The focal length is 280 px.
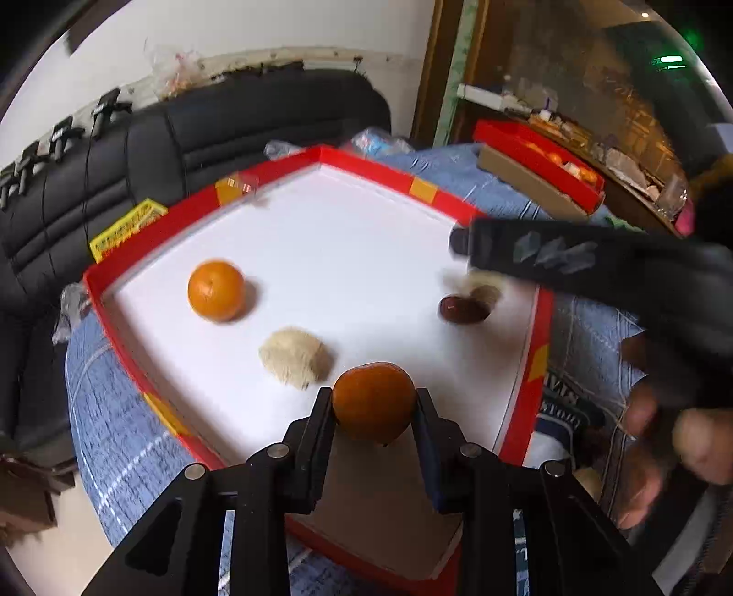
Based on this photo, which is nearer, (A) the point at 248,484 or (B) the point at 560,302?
(A) the point at 248,484

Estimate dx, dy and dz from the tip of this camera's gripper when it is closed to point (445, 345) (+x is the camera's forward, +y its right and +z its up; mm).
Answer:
(31, 45, 23)

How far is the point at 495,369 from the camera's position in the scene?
0.16 metres

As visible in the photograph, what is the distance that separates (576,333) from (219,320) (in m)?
0.26

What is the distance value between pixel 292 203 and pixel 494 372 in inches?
8.23

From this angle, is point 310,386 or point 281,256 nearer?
point 310,386

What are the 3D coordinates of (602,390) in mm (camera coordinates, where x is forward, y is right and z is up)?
(162, 185, -51)

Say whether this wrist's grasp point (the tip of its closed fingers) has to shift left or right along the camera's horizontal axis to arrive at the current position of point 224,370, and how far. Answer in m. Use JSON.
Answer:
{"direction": "left", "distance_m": 0.073}

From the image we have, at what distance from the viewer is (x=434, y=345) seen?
161 millimetres

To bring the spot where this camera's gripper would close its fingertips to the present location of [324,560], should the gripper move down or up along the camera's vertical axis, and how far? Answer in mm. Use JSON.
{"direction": "down", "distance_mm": 67}

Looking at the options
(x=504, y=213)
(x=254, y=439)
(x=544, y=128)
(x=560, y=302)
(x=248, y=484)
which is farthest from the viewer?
(x=544, y=128)

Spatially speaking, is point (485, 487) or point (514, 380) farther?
point (514, 380)

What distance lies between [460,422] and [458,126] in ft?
4.12

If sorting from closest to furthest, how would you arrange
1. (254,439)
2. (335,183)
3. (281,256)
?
1. (254,439)
2. (281,256)
3. (335,183)

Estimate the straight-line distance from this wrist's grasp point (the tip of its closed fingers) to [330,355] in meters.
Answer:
0.03

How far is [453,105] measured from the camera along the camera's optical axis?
1026mm

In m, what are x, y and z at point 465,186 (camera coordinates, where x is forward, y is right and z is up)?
(0.315, 0.124, 0.178)

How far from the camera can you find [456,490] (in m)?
0.07

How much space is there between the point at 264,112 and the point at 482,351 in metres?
1.05

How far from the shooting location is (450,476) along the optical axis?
71 mm

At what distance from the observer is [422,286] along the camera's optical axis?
18.9cm

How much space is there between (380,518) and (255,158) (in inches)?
41.29

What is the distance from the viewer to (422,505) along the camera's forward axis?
108 mm

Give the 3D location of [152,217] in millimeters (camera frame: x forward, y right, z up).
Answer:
(537, -563, 280)

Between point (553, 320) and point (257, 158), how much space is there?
3.285 feet

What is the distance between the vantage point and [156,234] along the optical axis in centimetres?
15.5

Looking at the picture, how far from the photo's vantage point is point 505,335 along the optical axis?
0.17 metres
